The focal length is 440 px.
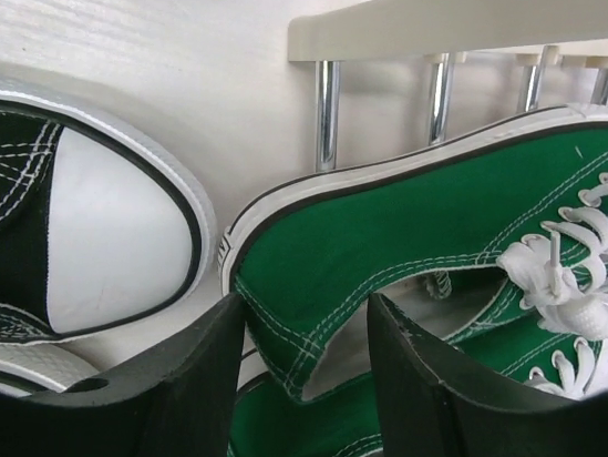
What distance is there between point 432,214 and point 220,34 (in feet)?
0.358

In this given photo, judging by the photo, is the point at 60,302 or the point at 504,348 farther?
the point at 504,348

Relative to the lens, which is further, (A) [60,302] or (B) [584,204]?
(B) [584,204]

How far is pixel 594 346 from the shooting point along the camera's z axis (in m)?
0.222

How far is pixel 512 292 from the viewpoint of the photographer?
0.163 metres

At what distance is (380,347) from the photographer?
120mm

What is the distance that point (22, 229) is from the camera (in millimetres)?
130

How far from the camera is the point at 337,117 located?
0.201 meters

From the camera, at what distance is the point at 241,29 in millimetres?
178

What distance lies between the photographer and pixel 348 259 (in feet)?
0.481

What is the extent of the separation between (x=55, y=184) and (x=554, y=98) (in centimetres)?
25.9

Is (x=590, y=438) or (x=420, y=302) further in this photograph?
(x=420, y=302)

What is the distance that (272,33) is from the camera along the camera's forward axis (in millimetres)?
183

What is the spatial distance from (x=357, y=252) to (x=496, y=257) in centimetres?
5.4

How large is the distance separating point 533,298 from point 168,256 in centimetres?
13.6

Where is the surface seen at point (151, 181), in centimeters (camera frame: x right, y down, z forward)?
(-5.2, -1.6, 14.9)

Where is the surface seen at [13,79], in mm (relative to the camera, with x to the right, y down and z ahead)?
(-100, -51, 152)

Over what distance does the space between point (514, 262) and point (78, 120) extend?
15.8 centimetres

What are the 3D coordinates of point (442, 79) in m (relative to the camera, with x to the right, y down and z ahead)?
(0.068, -0.073, 0.213)

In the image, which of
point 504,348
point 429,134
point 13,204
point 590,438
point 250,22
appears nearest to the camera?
point 590,438

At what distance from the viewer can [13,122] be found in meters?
0.133

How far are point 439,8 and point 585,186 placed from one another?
0.390ft

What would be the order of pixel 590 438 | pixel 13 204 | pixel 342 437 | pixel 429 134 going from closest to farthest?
pixel 590 438
pixel 13 204
pixel 342 437
pixel 429 134
